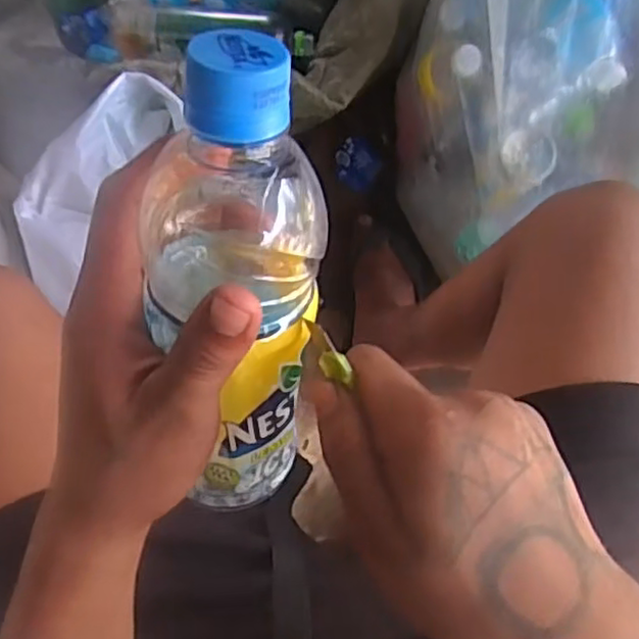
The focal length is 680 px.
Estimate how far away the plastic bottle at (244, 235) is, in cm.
26.1
